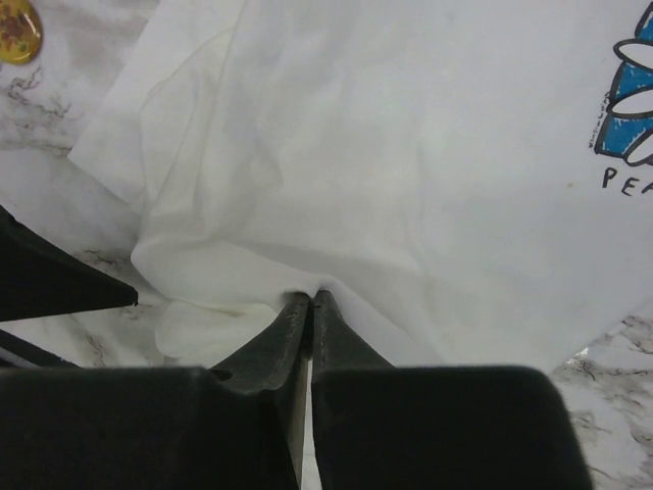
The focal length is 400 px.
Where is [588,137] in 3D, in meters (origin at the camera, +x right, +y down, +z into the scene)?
(0.134, -0.057, 0.204)

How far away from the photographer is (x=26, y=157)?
289 millimetres

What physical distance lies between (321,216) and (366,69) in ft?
0.283

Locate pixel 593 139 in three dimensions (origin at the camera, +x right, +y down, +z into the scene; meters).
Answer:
(0.136, -0.055, 0.204)

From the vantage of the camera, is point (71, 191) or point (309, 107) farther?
point (71, 191)

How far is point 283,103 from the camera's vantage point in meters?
0.222

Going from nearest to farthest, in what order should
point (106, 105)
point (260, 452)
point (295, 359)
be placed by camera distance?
point (260, 452), point (295, 359), point (106, 105)

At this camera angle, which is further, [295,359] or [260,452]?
[295,359]

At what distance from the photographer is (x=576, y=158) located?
0.208 metres

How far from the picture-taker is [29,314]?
0.772 ft

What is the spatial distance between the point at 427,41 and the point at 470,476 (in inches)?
8.93

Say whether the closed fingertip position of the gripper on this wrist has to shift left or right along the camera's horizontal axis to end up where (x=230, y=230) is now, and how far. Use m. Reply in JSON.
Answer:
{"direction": "left", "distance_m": 0.053}

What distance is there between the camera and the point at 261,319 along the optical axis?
22.6 cm

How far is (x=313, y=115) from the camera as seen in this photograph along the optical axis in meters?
0.226

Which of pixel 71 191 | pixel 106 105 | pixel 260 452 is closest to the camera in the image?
pixel 260 452

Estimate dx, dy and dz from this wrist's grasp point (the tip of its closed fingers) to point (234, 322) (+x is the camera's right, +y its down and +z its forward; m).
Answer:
(-0.049, 0.023, 0.081)

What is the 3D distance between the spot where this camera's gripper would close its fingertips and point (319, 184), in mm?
102

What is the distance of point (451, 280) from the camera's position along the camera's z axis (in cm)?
23.4

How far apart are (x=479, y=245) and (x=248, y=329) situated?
0.140 meters

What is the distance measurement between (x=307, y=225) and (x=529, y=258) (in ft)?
0.422

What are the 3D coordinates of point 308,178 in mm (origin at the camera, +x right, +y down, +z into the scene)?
(-12, -40, 234)

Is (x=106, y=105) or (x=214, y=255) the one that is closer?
(x=214, y=255)

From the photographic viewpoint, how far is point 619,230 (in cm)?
21.2

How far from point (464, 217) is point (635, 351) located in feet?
0.405

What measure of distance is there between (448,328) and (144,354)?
226mm

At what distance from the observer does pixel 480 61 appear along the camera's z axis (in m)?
0.208

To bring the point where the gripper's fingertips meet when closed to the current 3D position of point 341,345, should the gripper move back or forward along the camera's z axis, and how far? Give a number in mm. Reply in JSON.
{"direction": "back", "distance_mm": 57}
